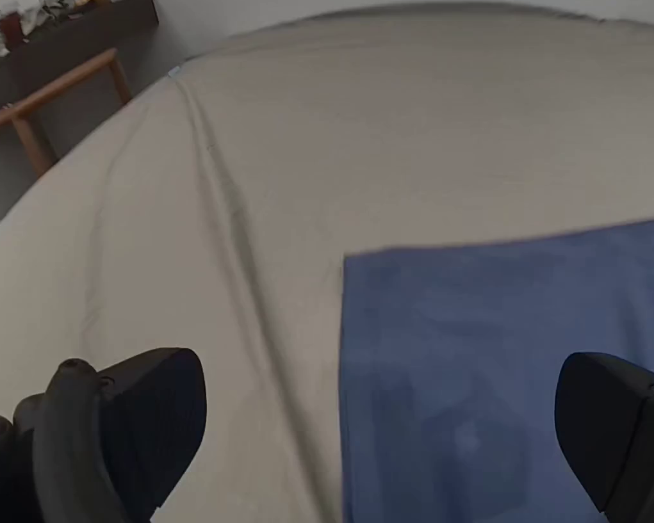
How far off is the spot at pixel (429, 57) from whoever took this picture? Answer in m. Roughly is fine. 0.55
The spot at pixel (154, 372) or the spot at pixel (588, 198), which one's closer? spot at pixel (154, 372)
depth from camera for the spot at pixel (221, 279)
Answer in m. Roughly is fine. 0.29
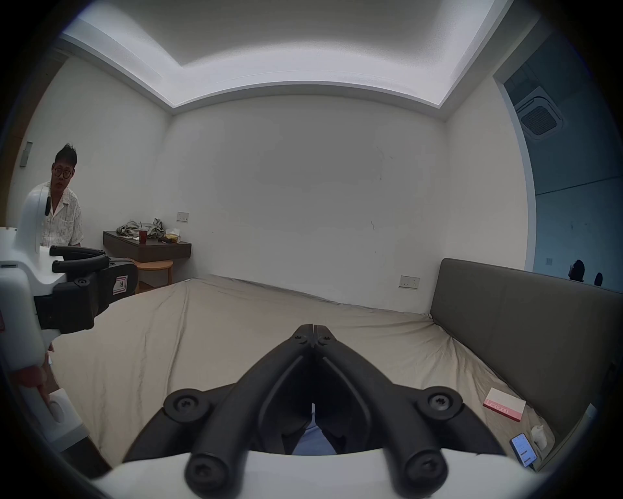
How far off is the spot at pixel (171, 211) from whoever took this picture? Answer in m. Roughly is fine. 1.62
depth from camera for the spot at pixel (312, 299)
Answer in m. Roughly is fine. 1.42
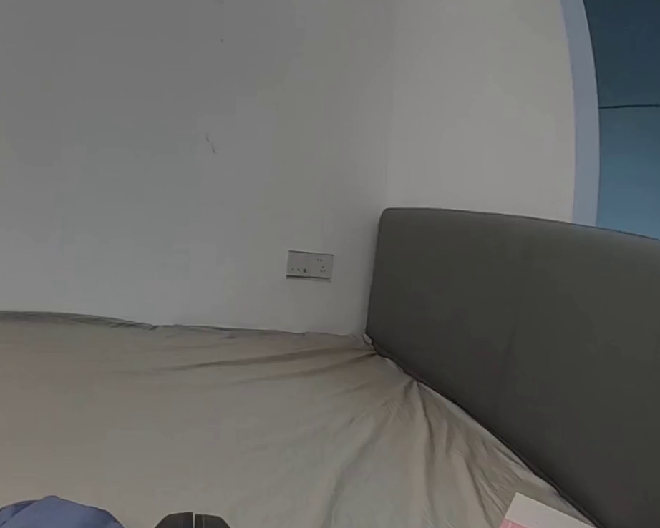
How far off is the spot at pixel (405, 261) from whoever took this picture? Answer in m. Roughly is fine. 1.39
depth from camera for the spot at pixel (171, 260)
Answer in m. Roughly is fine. 1.34
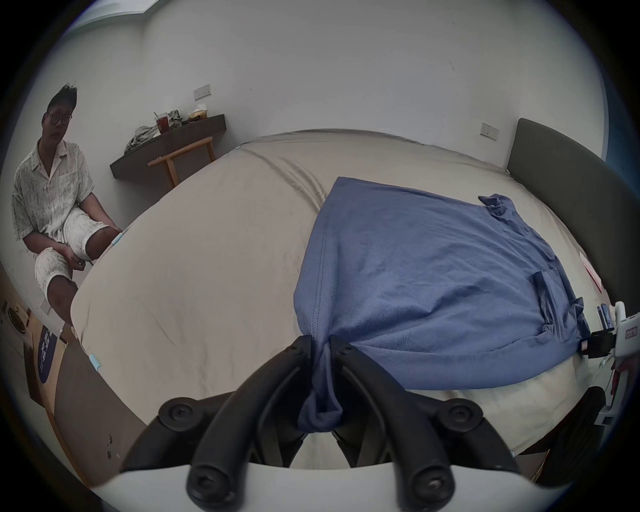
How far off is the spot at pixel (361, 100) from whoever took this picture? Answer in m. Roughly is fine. 0.94
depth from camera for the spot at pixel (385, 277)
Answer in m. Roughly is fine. 0.23
